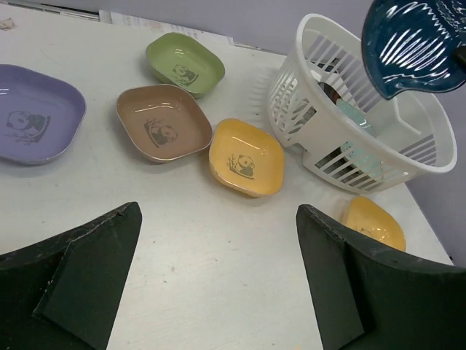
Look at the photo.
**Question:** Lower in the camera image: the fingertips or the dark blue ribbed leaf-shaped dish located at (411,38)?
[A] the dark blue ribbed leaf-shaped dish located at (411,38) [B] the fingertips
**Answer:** B

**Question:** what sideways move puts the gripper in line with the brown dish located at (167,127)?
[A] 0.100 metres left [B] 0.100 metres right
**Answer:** A

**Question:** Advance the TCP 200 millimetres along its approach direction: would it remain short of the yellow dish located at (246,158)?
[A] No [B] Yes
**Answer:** B

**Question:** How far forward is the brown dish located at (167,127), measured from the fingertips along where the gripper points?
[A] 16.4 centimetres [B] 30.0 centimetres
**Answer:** B

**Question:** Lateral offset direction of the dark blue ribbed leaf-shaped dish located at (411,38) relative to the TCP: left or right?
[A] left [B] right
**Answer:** B

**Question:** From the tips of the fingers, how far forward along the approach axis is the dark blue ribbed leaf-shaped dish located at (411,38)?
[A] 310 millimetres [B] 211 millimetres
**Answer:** A

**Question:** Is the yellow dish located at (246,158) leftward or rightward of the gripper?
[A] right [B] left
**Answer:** A

